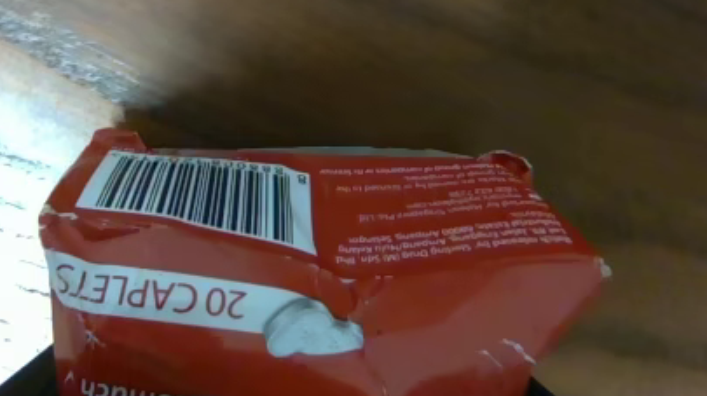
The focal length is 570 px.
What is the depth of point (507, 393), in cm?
6.6
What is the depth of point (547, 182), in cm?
10.1
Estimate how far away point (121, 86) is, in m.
0.093
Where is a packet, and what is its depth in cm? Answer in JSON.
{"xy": [316, 302], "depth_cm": 6.1}
